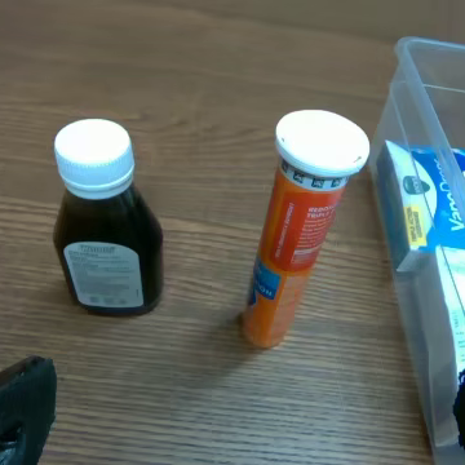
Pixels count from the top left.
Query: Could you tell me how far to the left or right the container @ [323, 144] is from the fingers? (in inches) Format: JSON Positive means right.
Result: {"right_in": 1.0}
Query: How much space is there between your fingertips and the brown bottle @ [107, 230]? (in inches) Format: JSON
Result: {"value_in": 4.6}
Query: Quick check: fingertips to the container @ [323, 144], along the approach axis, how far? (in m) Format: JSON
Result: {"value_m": 0.073}
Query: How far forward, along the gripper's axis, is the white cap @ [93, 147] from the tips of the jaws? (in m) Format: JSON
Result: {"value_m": 0.092}
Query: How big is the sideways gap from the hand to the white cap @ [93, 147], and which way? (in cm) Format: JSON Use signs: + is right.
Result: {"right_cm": -6.3}
